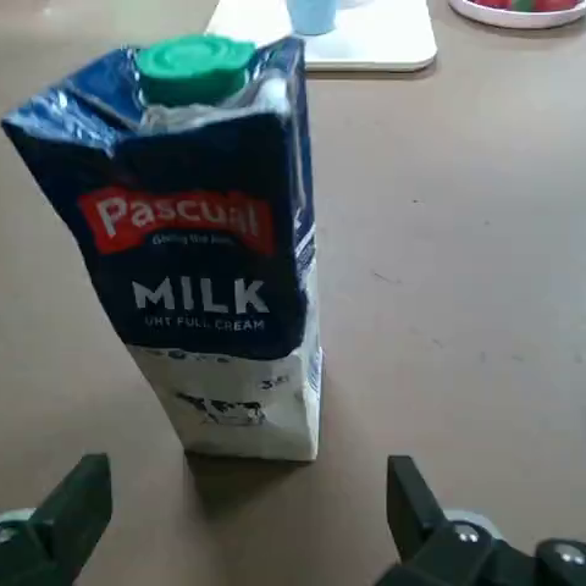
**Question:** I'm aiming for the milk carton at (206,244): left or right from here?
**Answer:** Looks like left.

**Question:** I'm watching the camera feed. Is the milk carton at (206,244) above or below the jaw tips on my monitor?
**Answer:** The milk carton at (206,244) appears above the jaw tips in the photo.

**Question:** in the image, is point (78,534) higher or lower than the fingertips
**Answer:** In the image, point (78,534) appears lower than the fingertips.

